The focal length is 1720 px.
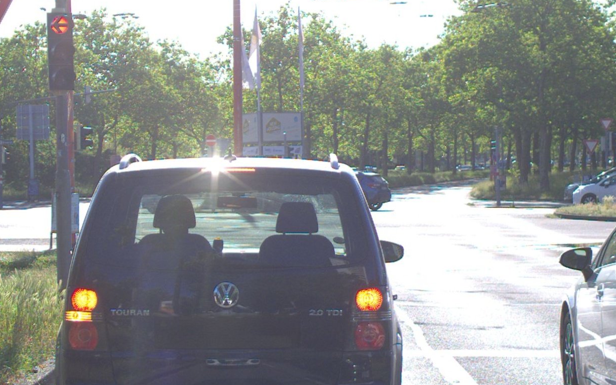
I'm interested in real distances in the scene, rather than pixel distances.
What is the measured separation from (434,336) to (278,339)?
880cm

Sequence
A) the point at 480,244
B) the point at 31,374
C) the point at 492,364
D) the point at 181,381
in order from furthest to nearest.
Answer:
the point at 480,244
the point at 492,364
the point at 31,374
the point at 181,381

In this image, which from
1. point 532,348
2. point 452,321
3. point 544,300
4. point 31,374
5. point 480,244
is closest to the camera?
point 31,374

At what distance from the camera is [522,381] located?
1304cm

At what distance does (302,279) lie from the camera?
8.01m

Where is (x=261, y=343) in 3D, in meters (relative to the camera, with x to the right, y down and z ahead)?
(-0.22, 0.70, 8.03)

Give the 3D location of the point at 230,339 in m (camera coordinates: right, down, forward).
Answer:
(-0.36, 0.68, 8.00)

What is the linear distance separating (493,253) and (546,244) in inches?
178

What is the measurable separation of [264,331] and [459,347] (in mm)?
7744

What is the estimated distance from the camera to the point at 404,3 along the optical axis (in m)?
38.5

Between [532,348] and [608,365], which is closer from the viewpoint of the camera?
[608,365]

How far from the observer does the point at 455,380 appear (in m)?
13.1

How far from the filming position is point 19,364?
12.3 metres

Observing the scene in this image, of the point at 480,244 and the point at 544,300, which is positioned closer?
the point at 544,300

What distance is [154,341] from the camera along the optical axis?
804 cm

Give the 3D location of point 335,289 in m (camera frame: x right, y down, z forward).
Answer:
(0.13, 0.45, 7.96)

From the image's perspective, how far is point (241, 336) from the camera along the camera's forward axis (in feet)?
26.4

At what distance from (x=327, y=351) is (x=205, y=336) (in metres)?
0.58

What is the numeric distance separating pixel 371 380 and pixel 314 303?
45 cm

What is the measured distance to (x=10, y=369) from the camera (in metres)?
12.2

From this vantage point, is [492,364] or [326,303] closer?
[326,303]

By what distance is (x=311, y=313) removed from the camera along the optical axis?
7.96 meters

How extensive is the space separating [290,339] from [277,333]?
67 millimetres
